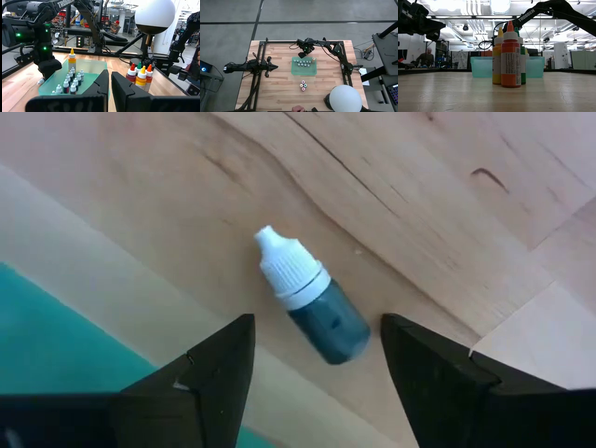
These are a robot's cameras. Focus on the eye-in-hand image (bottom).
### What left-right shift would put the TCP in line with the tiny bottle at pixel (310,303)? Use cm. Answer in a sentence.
Lining my fingers up with the tiny bottle at pixel (310,303) takes a sideways move of 0.6 centimeters left.

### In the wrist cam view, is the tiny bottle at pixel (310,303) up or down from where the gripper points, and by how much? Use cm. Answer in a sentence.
The up/down move of the end effector in its own frame that lines it up with the tiny bottle at pixel (310,303) is 1.5 centimeters up.

